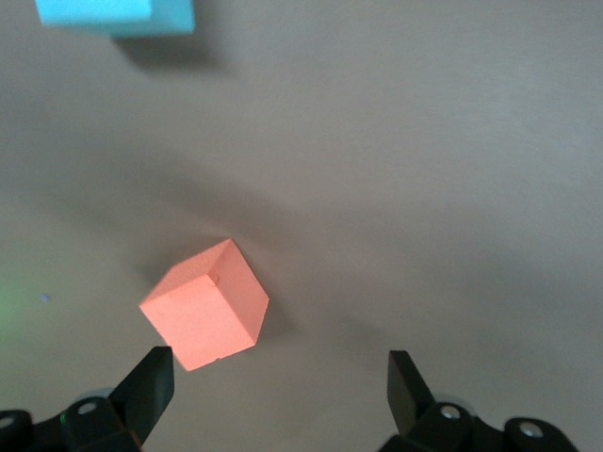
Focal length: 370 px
Q1. What is the depth value of pixel <416, 359>?
a: 0.558 m
b: 0.316 m
A1. b

Q2. Camera-to-pixel <365, 184> range?
a: 0.140 m
b: 0.075 m
c: 0.264 m
A2. c

Q3. Pixel <132, 145> is how far from the camera?
a: 0.269 m
b: 0.181 m
A3. a

Q4. What depth would a depth sensor at the camera report for pixel <433, 203>?
a: 0.167 m
b: 0.419 m
c: 0.265 m
d: 0.106 m
A4. c

